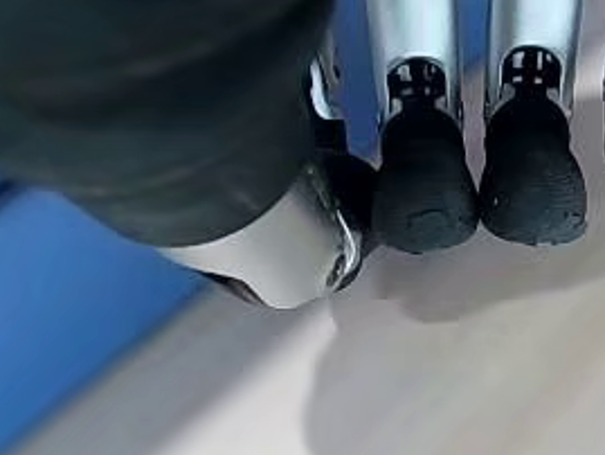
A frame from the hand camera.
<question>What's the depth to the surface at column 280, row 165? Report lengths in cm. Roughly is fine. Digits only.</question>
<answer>7</answer>
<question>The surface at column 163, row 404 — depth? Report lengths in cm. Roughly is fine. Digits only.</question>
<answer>15</answer>
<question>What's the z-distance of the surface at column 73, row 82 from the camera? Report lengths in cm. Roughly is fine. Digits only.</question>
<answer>5</answer>
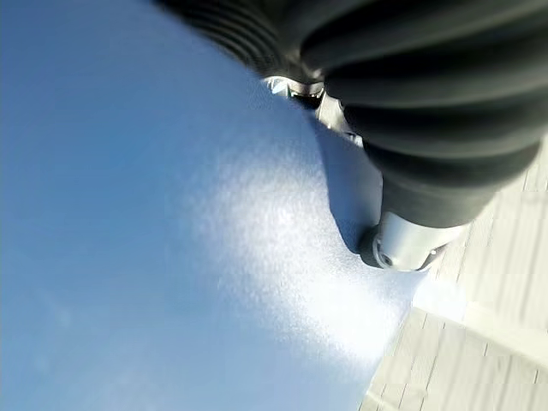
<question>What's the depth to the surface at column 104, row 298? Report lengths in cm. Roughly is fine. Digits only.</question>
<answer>7</answer>
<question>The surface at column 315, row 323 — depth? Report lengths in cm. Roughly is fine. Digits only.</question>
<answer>12</answer>
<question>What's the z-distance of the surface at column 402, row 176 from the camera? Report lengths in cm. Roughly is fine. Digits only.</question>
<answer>7</answer>
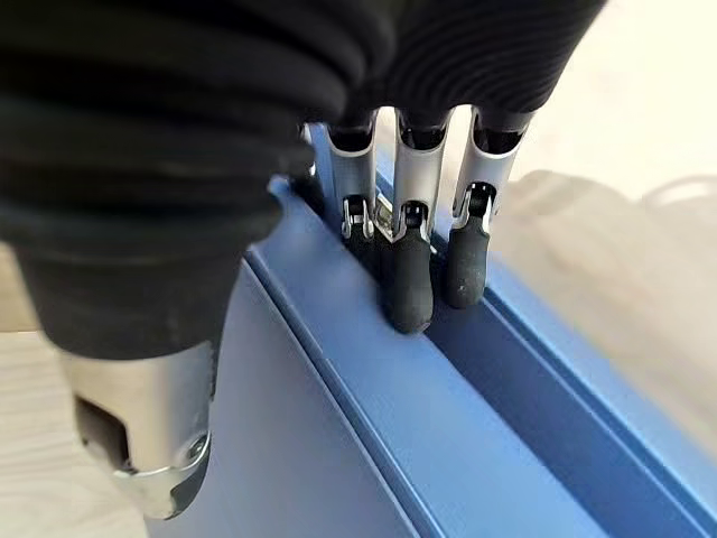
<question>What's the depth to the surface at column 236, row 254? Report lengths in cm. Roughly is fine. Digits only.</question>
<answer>6</answer>
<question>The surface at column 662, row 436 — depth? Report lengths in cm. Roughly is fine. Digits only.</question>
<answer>11</answer>
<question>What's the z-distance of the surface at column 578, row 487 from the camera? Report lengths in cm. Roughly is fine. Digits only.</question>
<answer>11</answer>
